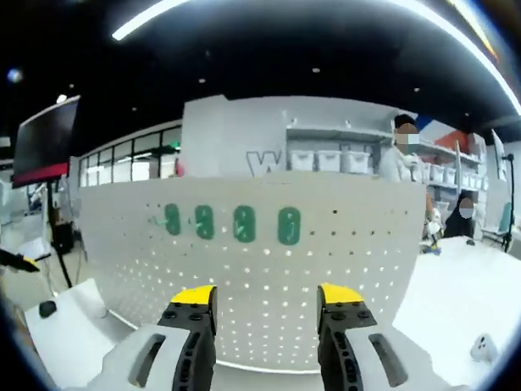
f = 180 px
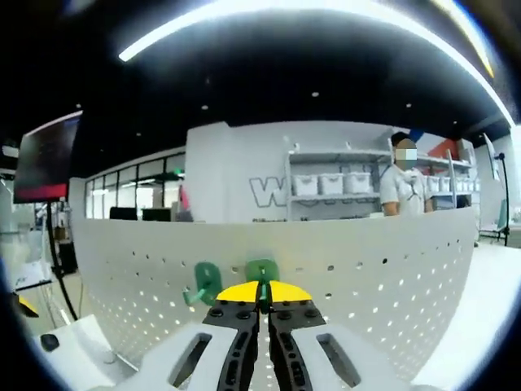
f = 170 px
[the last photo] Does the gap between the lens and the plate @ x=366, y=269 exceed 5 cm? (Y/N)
Y.

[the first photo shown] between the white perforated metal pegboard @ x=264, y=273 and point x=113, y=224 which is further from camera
Point x=113, y=224 is more distant.

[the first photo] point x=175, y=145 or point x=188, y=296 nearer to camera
Point x=188, y=296 is closer to the camera.

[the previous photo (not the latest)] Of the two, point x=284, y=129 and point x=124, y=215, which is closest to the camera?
Looks like point x=124, y=215.

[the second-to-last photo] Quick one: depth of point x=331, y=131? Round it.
I'd estimate 203 cm.

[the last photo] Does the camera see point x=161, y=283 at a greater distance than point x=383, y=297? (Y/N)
Y.

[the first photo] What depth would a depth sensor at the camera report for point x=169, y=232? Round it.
23 cm or so.

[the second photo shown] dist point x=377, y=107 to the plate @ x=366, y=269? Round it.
Roughly 313 cm.

